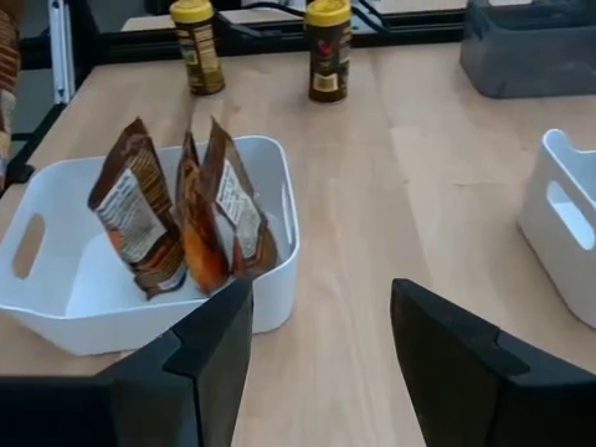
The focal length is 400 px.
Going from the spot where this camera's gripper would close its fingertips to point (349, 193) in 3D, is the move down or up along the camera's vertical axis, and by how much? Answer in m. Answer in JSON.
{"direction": "up", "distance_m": 0.048}

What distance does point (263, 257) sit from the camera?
291 millimetres

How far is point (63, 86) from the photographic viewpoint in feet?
1.773

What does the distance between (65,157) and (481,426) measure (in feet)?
1.646

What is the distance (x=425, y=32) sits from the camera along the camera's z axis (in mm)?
591

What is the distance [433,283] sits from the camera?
0.315 m

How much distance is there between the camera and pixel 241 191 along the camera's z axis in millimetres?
267

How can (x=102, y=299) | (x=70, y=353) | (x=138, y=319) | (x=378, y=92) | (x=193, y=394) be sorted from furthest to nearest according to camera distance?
(x=378, y=92)
(x=102, y=299)
(x=70, y=353)
(x=138, y=319)
(x=193, y=394)

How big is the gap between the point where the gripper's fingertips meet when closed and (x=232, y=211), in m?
0.145

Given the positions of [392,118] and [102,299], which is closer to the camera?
[102,299]

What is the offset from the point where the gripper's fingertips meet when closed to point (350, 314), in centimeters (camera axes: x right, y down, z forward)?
(3.2, 4.9, 19.1)

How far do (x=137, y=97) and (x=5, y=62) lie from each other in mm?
328

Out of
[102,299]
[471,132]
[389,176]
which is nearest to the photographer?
[102,299]

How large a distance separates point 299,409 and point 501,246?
21.1cm

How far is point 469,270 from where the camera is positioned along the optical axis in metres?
0.323

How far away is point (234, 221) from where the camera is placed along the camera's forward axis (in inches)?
9.59

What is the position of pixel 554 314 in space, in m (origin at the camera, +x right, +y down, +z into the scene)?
(0.184, 0.066, 0.293)

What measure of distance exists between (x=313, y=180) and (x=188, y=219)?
0.590ft

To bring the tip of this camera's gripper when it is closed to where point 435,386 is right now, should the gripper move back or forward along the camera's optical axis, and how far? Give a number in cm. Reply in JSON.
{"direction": "back", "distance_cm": 2.8}

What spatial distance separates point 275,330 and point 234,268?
0.055 m

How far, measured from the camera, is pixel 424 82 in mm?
524

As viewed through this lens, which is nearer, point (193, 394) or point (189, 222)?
point (193, 394)

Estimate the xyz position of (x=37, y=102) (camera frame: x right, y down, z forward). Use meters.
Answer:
(-0.377, -0.176, 0.566)

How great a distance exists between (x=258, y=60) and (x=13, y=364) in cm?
48.9

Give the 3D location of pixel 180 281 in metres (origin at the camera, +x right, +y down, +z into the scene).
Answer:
(-0.092, 0.045, 0.311)

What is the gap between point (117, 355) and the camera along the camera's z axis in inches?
11.22

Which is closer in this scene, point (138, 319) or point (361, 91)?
point (138, 319)
